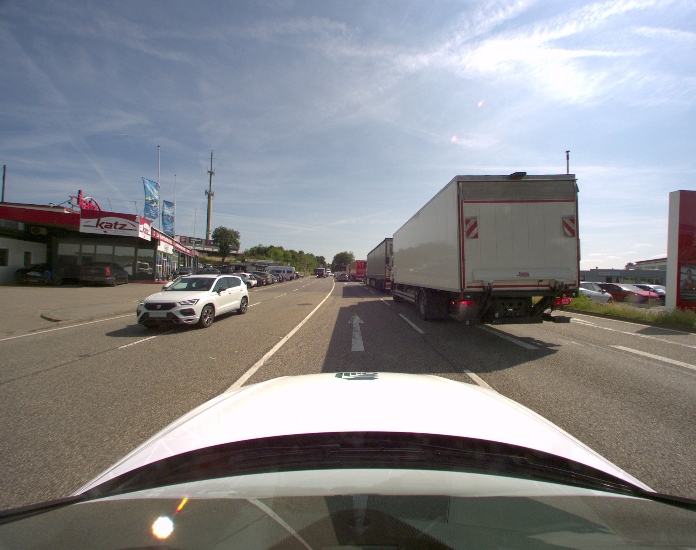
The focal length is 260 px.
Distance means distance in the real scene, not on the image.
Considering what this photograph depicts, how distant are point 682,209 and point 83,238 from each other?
115ft

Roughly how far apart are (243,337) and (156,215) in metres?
23.2

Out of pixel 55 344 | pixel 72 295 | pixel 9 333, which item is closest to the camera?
pixel 55 344

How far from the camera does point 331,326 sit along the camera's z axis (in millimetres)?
7577

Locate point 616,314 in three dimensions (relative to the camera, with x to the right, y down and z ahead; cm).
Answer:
(916, 139, 903)

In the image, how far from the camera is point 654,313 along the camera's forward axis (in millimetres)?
8164

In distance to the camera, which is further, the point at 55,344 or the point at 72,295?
the point at 72,295

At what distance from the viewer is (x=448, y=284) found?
6265 mm

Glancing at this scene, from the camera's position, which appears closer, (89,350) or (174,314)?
(89,350)

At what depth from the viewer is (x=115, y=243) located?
864 inches

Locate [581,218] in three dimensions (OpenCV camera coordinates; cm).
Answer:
(497, -118, 565)

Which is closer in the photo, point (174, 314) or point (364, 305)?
point (174, 314)

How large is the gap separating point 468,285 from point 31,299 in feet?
60.6

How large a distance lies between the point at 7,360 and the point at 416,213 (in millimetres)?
10235

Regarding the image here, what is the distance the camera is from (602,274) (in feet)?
154

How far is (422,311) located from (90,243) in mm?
26906

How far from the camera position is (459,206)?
559 cm

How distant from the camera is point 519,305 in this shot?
6.03 meters

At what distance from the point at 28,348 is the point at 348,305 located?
973cm

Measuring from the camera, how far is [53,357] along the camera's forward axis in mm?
5052

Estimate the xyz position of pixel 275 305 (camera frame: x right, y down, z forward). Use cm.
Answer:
(-378, 157, 1282)

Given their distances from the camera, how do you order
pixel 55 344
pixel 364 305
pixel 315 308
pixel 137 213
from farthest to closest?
pixel 137 213
pixel 364 305
pixel 315 308
pixel 55 344

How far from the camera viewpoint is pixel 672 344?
553cm
